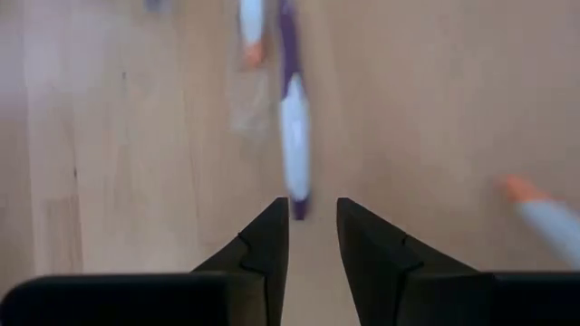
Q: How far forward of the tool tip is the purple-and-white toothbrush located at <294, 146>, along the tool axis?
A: 0.051 metres
